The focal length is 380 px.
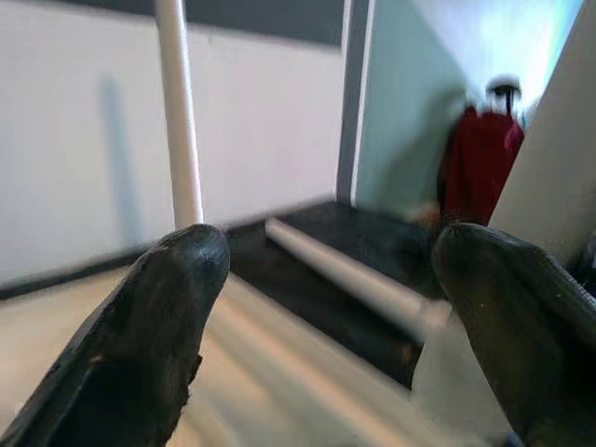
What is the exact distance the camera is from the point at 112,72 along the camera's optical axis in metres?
0.50

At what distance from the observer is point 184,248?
0.08m

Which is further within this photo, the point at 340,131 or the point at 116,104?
the point at 340,131

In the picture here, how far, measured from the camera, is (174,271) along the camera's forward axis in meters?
0.07

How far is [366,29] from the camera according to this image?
2.881 feet

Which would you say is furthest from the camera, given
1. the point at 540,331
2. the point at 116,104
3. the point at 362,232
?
the point at 362,232

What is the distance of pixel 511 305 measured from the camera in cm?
7.0

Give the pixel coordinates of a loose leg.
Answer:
[354, 280]

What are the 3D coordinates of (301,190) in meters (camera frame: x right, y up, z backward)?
(0.001, 0.074, -0.869)

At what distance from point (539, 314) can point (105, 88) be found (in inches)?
22.20

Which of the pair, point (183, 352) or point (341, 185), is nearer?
point (183, 352)

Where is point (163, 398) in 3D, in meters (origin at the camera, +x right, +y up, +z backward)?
(-0.024, -0.030, -0.066)

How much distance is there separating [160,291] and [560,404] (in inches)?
2.71

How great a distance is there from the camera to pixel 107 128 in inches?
20.31

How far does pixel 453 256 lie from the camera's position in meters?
0.09

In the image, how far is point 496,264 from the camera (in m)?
0.07

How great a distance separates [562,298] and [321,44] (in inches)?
32.97

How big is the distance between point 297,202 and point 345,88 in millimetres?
290
